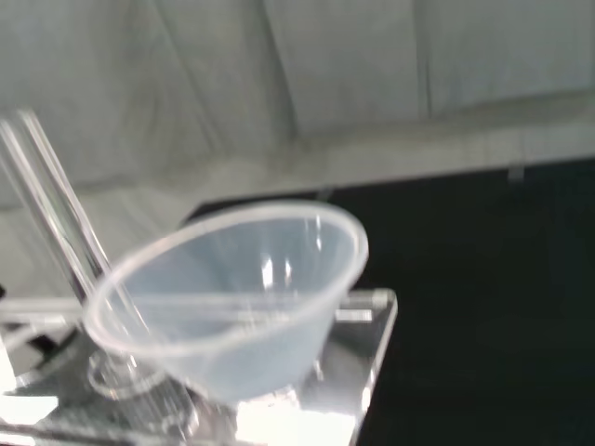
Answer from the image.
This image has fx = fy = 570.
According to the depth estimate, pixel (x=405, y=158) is 1.088 m from the camera.
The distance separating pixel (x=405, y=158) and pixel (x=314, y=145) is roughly 0.178 m.
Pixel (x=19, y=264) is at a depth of 1.503 m.
